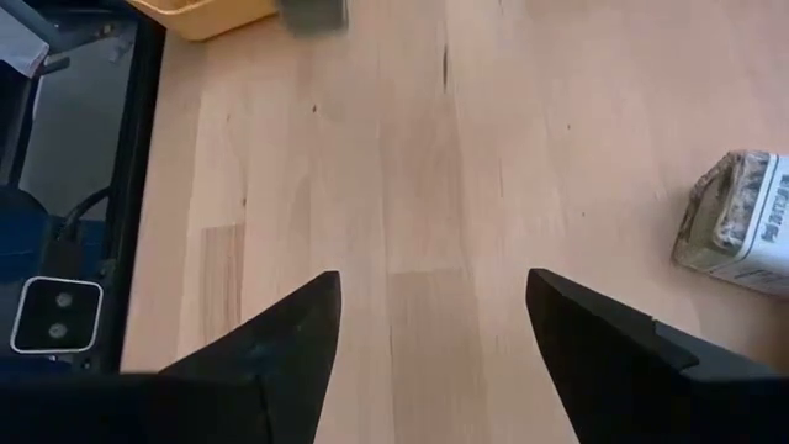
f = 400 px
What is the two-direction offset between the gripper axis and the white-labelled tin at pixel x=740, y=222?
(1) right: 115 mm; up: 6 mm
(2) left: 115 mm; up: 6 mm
1
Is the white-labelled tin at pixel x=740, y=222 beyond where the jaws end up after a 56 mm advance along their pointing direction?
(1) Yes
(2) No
2
